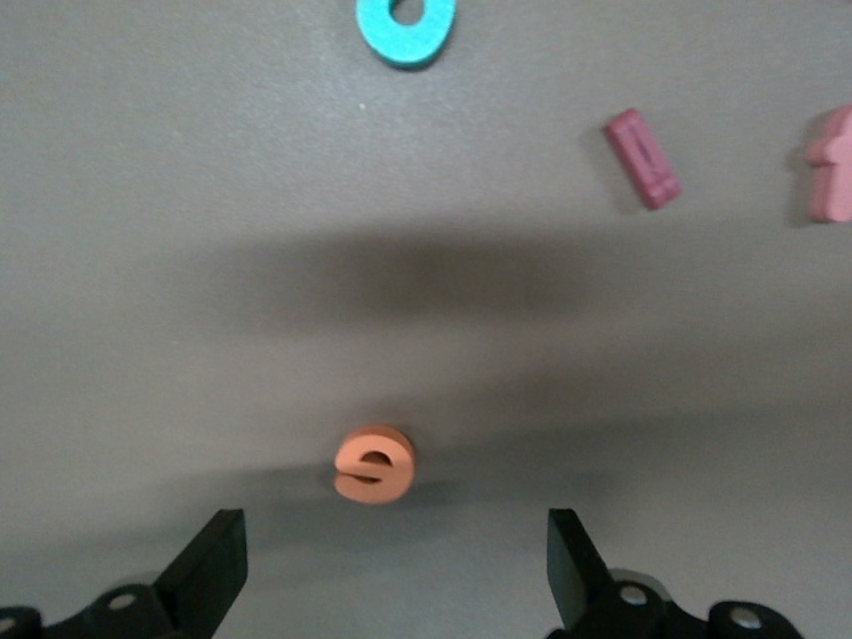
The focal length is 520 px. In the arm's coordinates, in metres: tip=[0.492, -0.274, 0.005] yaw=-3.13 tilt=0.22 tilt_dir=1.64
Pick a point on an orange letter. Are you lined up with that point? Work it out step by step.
Orange letter: pixel (374, 462)
Where the gripper would land: (399, 494)
Error right in the picture ≈ -0.007 m
Error up in the picture ≈ 0.016 m
Picture right, in the arm's axes = (cos(yaw), sin(yaw)) = (cos(-3.13), sin(-3.13)) = (-1.000, -0.012)
Picture up, in the arm's axes = (-sin(yaw), cos(yaw)) = (0.012, -1.000)
Move = error right × picture right + error up × picture up = -0.007 × (-1.000, -0.012) + 0.016 × (0.012, -1.000) = (0.007, -0.016) m
Goal = tip + move = (0.492, -0.274) + (0.007, -0.016) = (0.499, -0.290) m
Length of the move = √(0.007² + (-0.016)²) = 0.017 m
Lined up (within 0.02 m)? 0.017 < 0.02, so yes
